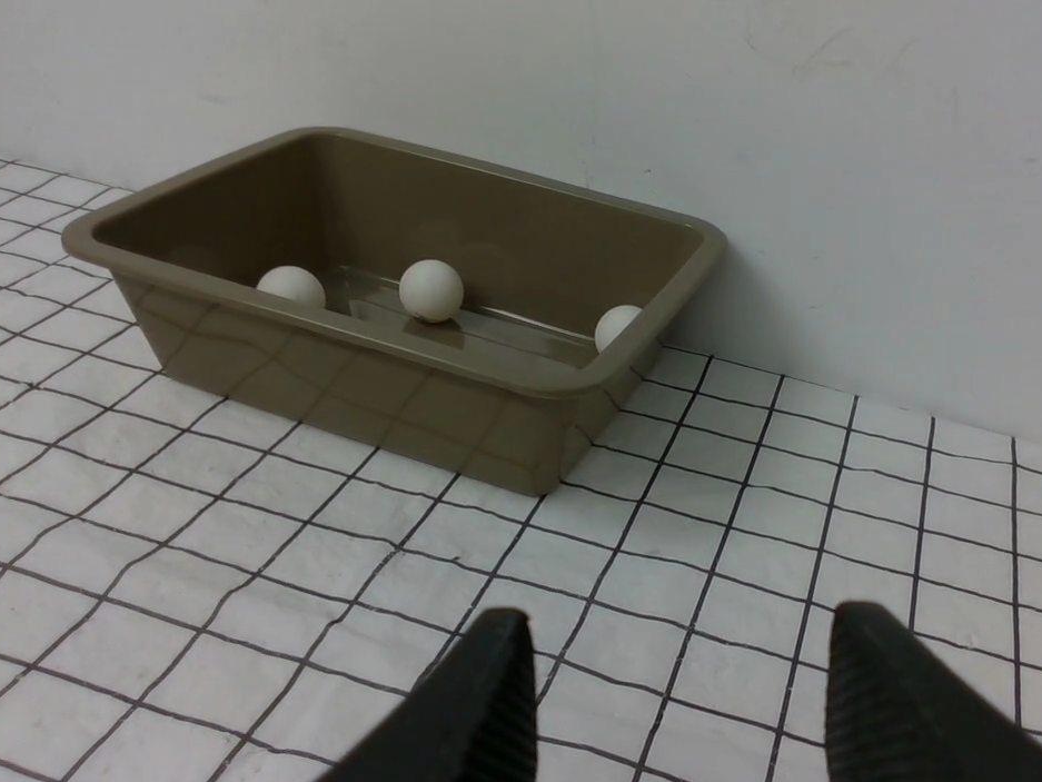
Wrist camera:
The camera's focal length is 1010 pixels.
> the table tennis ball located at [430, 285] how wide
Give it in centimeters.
4.0 cm
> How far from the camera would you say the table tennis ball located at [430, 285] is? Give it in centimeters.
64.1 cm
